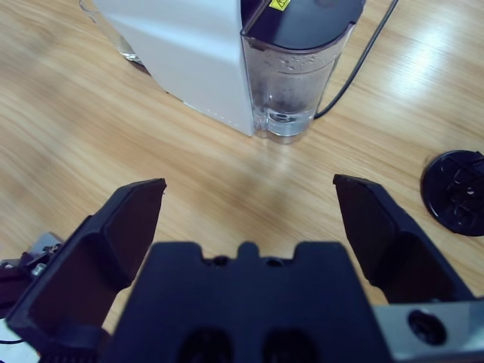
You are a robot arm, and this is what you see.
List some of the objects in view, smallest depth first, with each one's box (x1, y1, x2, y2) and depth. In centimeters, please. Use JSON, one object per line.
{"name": "white coffee machine", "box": [94, 0, 365, 138], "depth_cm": 18.7}
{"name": "black round plastic base", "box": [420, 150, 484, 237], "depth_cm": 27.9}

